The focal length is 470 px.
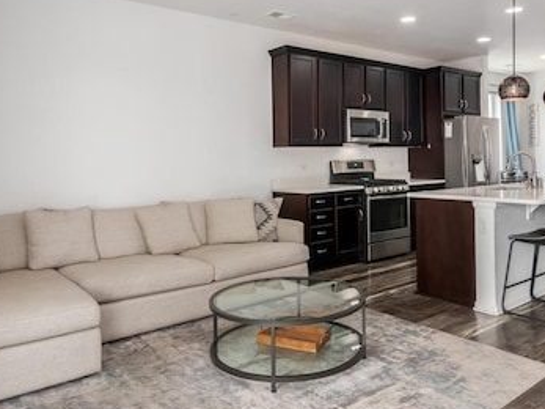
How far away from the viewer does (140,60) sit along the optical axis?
4527 millimetres

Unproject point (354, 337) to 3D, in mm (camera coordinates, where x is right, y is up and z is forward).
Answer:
(563, -887, 3267)

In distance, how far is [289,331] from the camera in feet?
10.2

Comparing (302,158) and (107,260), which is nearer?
(107,260)

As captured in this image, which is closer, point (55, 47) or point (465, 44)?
point (55, 47)

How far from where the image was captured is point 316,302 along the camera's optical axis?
10.1 ft

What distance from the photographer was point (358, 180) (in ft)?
20.2

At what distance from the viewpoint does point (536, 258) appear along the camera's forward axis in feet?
12.5

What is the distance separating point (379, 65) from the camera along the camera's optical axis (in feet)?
19.8

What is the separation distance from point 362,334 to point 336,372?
48cm

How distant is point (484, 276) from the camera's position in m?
3.81

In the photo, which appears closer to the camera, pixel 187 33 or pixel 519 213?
pixel 519 213

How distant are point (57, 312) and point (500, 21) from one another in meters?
5.07

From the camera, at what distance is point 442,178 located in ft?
21.6

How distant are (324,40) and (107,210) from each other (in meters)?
3.40

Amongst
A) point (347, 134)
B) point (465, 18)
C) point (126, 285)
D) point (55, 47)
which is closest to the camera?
point (126, 285)

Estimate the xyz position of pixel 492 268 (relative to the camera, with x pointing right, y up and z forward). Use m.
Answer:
(1.77, -0.50, 3.74)

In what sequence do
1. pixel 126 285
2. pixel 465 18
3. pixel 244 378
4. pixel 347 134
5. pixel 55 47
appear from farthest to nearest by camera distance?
pixel 347 134, pixel 465 18, pixel 55 47, pixel 126 285, pixel 244 378

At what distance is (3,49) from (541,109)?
861 cm

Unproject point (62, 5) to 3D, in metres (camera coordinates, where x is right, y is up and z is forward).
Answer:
(-1.81, 1.73, 4.09)

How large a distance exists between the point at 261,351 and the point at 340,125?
10.9 feet

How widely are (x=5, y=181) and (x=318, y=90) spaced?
3261 millimetres

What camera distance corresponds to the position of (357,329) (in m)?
3.49
